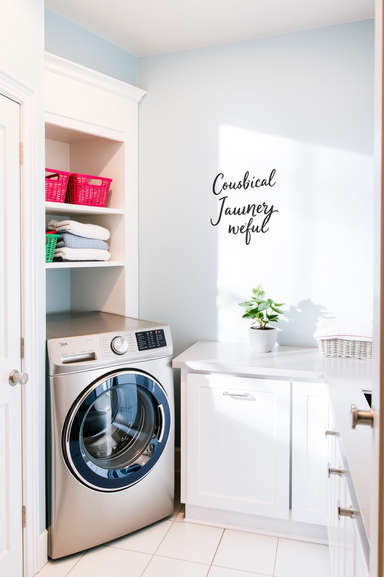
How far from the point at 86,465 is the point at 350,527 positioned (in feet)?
4.12

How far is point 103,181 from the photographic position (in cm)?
251

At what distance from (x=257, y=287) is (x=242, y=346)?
353mm

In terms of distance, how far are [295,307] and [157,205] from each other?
108cm

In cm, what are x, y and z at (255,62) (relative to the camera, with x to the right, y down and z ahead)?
(37, -130, 246)

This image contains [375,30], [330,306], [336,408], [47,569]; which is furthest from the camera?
[330,306]

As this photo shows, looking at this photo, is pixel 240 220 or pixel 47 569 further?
pixel 240 220

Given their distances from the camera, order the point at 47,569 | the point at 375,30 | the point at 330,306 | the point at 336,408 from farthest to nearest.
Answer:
the point at 330,306 → the point at 47,569 → the point at 336,408 → the point at 375,30

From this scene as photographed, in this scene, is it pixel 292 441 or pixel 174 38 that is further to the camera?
pixel 174 38

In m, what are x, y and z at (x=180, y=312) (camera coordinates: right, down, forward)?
(-0.07, 0.15, 2.72)

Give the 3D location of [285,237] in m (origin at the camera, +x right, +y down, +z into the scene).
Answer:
(0.54, -0.29, 2.45)

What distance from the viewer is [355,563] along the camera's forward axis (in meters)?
0.97

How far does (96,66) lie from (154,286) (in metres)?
1.35

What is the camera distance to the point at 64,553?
6.29 feet

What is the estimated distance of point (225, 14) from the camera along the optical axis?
87.1 inches

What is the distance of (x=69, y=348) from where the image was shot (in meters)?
1.91

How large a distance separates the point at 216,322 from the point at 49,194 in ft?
3.97

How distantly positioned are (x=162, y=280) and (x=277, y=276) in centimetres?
74

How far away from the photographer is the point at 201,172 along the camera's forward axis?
262 cm

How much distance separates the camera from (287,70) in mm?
2390

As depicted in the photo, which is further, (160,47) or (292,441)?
(160,47)

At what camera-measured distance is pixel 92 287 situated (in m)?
2.75

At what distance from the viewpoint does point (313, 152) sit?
2.37m
